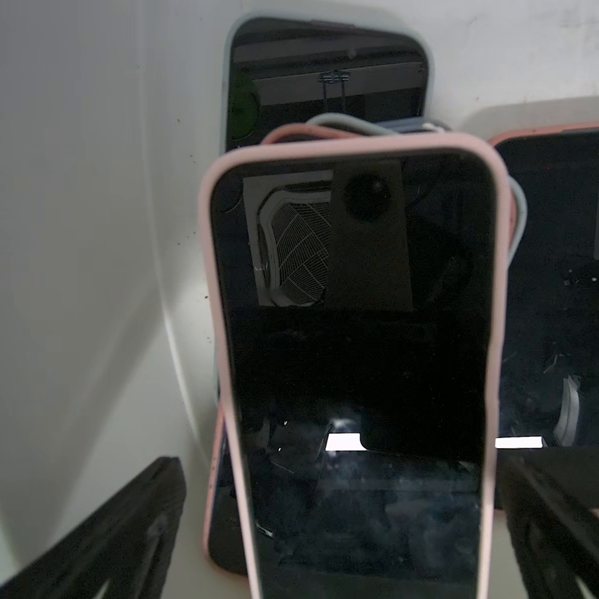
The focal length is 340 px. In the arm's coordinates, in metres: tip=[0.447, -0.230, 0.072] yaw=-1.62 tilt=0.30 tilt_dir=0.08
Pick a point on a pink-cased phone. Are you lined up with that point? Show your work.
Pink-cased phone: pixel (394, 144)
Going straight down, the gripper lands at: (344, 480)
Offset right in the picture ≈ 0.012 m
Offset up in the picture ≈ 0.084 m
Picture right, in the arm's axes = (cos(yaw), sin(yaw)) = (cos(-1.62), sin(-1.62)) = (-0.049, -0.999)
Picture up, in the arm's axes = (-sin(yaw), cos(yaw)) = (0.999, -0.049)
Move = offset right * picture right + offset up * picture up = 0.012 * (-0.049, -0.999) + 0.084 * (0.999, -0.049) = (0.083, -0.016) m
Goal = tip + move = (0.447, -0.230) + (0.083, -0.016) = (0.530, -0.246) m
Length of the move = sqrt(0.083^2 + (-0.016)^2) = 0.085 m
Lined up (within 0.02 m)? 0.085 >= 0.02, so no
